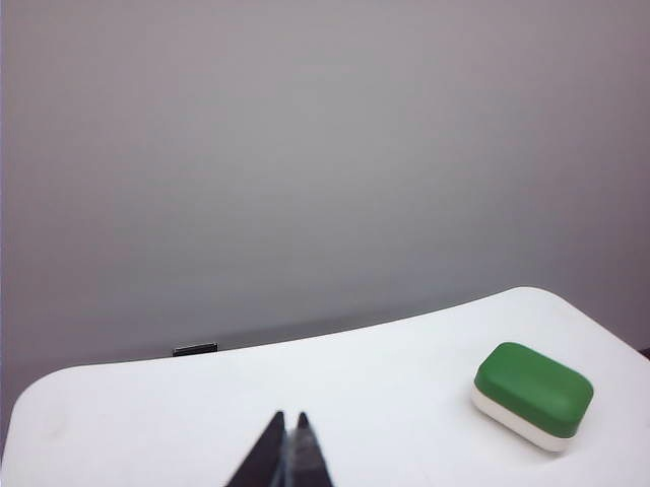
(1) What's the camera's distance to pixel (65, 215) (metres)? Leave out the unit.
Solution: 0.712
(2) how far is it the block at (533, 394) to the table at (152, 426)
(Unit: metres) Leave out the unit.
Solution: 0.364
(3) The block at (533, 394) — depth (metres)? Leave out the unit.
Solution: 0.447
(4) Am I right that the table at (152, 426) is closer to the camera than pixel (581, 355), or not?
Solution: Yes
(5) need distance pixel (65, 215) to pixel (289, 223)
(Unit: metres) Leave out the unit.
Solution: 0.359
(6) How far apart, point to point, are pixel (625, 188) and pixel (261, 183) (metres)? Leave out the unit.
Solution: 0.855
(7) Given pixel (373, 456) and pixel (537, 137), return the one farther from the camera.
Solution: pixel (537, 137)
